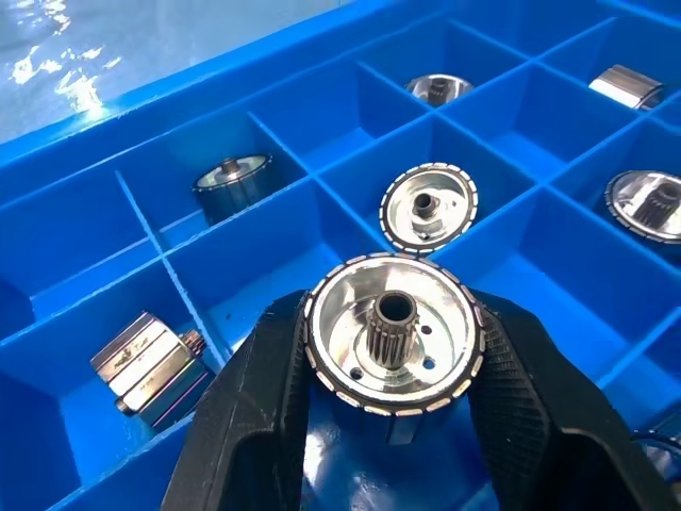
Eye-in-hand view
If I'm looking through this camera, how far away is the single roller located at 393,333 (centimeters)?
Approximately 7.7 cm.
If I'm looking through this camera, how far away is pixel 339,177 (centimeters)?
Approximately 15.6 cm.
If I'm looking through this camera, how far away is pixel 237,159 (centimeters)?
Approximately 17.9 cm.
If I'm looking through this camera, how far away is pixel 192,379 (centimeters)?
Approximately 12.0 cm.
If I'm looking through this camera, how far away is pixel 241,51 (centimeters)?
Approximately 16.7 cm.
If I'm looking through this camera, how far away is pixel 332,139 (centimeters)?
Approximately 21.0 cm.
